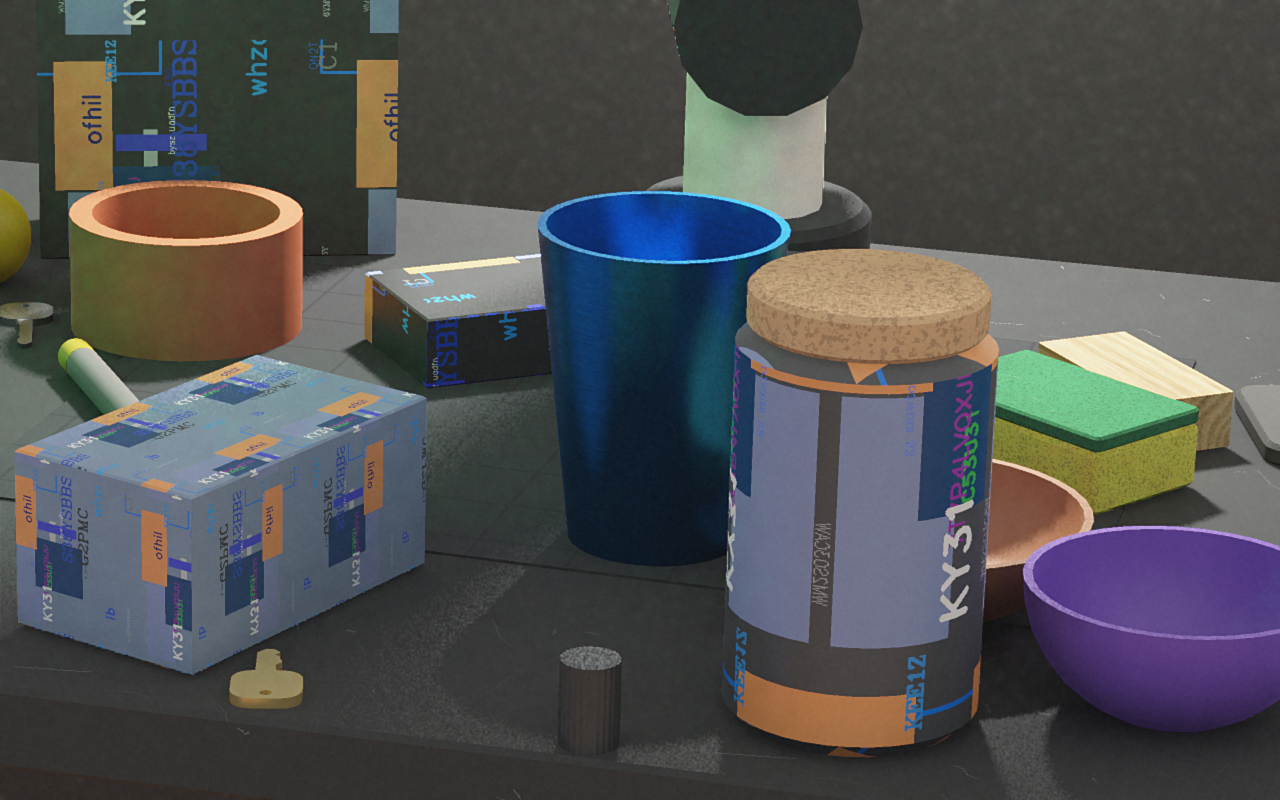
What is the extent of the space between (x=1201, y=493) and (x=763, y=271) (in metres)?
0.309

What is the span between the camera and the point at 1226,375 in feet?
5.590

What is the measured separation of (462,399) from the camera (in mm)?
1645

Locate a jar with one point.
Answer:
[859,501]

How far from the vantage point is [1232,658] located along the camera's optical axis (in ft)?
4.329

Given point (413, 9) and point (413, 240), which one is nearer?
point (413, 240)

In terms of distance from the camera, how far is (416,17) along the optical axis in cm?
215.5

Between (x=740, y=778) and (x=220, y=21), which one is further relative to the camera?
(x=220, y=21)

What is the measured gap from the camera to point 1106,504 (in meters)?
1.541

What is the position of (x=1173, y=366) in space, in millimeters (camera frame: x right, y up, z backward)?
(207, 13, -1638)

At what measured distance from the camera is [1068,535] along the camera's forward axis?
1455mm

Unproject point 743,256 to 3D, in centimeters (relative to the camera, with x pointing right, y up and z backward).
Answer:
(3.5, 4.9, -144.0)

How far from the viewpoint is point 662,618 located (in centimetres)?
143.7

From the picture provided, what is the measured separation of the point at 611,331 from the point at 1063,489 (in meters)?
0.167

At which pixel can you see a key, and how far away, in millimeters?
(25, 319), 1718 millimeters

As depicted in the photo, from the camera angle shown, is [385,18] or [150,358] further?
[385,18]

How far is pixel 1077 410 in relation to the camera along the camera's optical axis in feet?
5.111

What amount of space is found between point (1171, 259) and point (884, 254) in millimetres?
779

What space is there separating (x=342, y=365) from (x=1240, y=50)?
0.581 m
